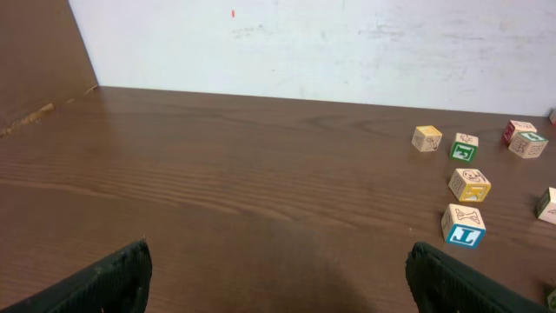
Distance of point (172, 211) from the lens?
Roughly 33.6 cm.
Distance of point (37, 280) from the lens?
Roughly 26.2 cm.
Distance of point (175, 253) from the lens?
Roughly 28.7 cm.
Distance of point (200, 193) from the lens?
Roughly 36.2 cm.
